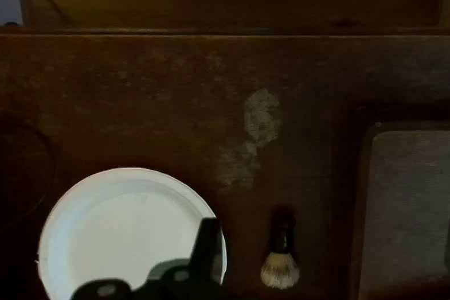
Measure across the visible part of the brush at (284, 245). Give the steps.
Actual size: about 11.3 cm
Opposite edges: (277, 288), (291, 211)
Apparent size = sqrt((291 - 277)^2 + (288 - 211)^2) = 78 px
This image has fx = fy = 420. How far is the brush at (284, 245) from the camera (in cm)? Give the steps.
Depth = focal length * actual size / apparent size = 420 * 11.3 / 78 = 60.8 cm
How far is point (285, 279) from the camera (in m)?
0.606
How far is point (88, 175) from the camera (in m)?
0.615
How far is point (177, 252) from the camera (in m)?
0.617
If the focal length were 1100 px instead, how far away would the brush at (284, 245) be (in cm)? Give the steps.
Depth = focal length * actual size / apparent size = 1100 * 11.3 / 78 = 159.4 cm
